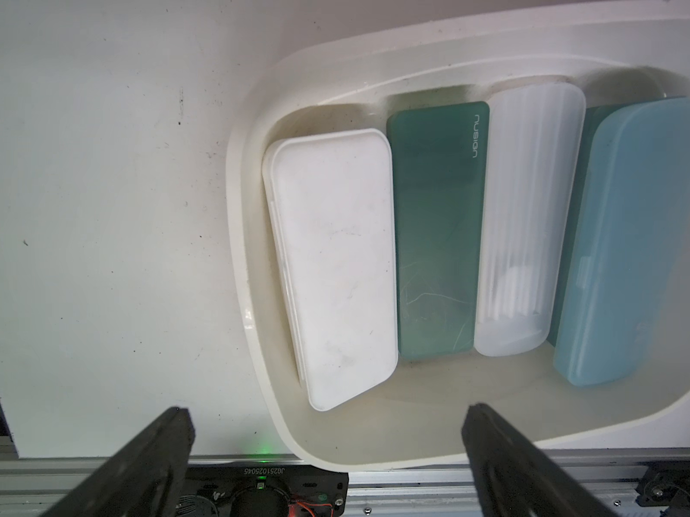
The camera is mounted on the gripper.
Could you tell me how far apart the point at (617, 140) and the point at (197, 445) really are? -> Around 447 millimetres.
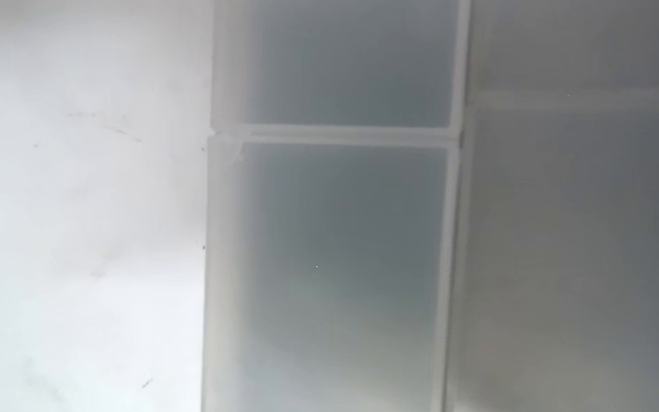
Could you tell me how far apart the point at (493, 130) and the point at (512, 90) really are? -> Around 11 millimetres.
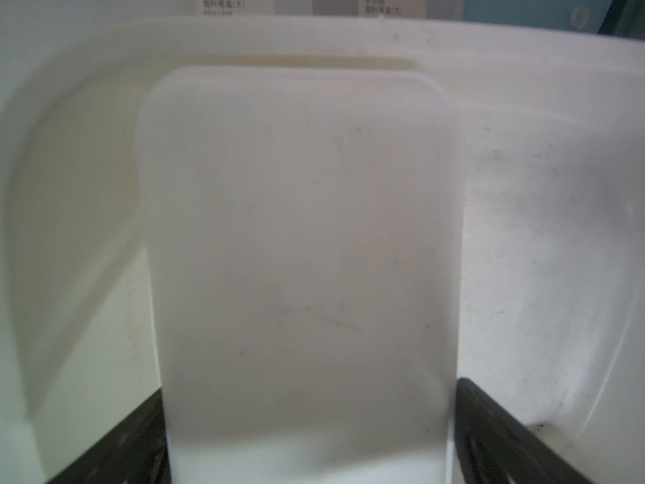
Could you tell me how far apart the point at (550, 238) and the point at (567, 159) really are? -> Around 48 millimetres.
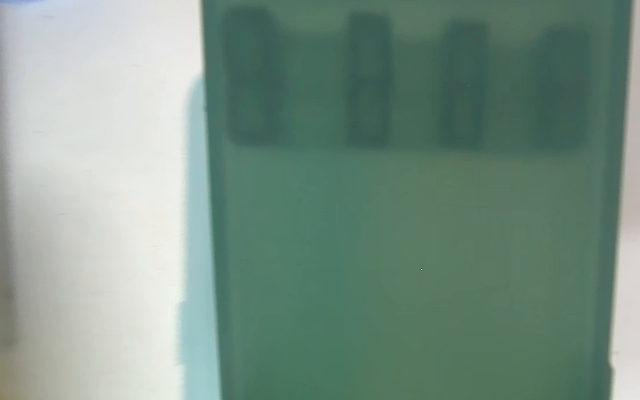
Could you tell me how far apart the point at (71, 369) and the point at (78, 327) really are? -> Around 20 millimetres.
